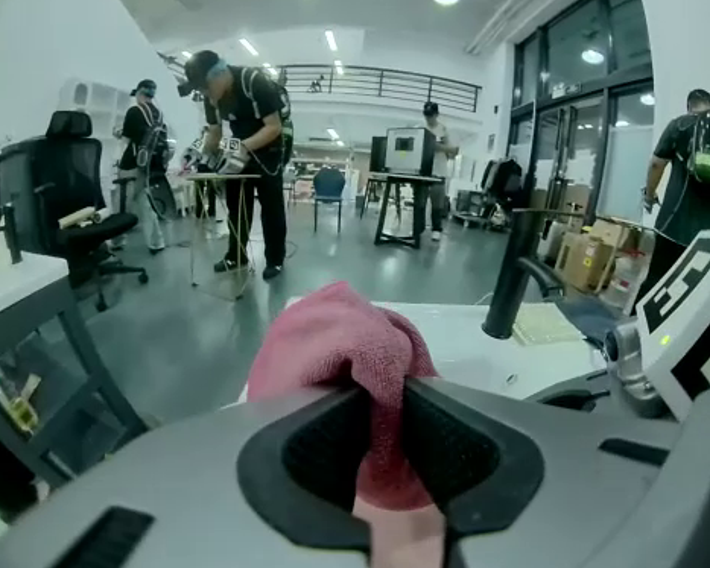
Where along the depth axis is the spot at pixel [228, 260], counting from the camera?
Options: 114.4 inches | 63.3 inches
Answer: 63.3 inches
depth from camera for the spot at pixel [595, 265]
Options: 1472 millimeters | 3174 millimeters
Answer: 1472 millimeters
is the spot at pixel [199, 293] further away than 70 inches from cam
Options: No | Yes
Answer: No
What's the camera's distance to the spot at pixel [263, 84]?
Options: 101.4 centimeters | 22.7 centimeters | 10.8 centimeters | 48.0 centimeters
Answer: 101.4 centimeters
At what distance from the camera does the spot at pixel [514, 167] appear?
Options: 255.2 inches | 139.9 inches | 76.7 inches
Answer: 139.9 inches
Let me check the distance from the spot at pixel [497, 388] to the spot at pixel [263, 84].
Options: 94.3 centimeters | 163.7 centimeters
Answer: 163.7 centimeters
